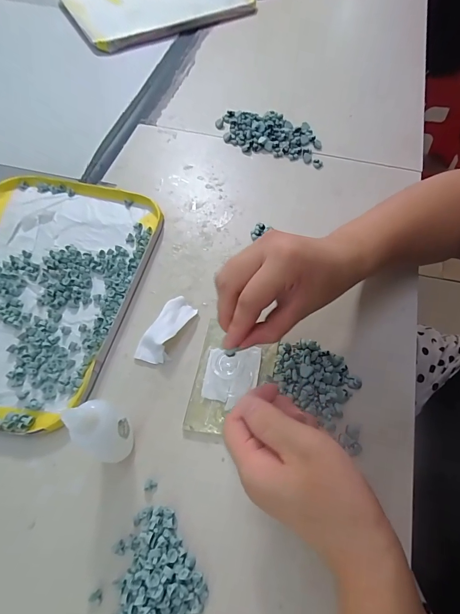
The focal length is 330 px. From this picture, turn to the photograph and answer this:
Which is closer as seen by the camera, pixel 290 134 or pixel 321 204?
pixel 321 204

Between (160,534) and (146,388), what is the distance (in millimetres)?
115

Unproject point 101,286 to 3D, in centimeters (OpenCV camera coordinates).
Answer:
(-12.6, -1.9, 36.6)

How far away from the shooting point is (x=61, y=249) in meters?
0.392

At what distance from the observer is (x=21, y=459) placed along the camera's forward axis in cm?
29.5

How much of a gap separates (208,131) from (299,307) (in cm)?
36.5

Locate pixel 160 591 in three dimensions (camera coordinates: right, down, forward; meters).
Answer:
(-0.045, 0.194, 0.227)

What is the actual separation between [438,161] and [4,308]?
6.383 ft

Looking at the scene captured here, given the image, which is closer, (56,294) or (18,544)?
(18,544)

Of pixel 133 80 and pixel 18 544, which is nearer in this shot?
pixel 18 544

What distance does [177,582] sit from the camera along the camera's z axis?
0.230 metres

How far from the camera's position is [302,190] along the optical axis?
42.3 cm

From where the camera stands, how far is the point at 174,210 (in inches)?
16.32

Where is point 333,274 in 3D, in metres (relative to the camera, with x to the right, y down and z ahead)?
(0.079, -0.023, 0.236)

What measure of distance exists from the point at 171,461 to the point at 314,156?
1.336 ft

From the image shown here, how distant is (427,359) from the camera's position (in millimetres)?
413

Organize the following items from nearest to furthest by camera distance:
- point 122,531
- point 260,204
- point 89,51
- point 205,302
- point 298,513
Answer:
point 298,513, point 122,531, point 205,302, point 260,204, point 89,51

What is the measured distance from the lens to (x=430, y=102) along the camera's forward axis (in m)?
1.087

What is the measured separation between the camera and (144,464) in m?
0.279

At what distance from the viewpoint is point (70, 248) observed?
39.0cm

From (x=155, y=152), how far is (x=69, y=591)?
1.519ft

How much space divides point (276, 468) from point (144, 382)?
0.553ft

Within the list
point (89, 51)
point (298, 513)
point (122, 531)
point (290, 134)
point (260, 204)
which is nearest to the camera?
point (298, 513)
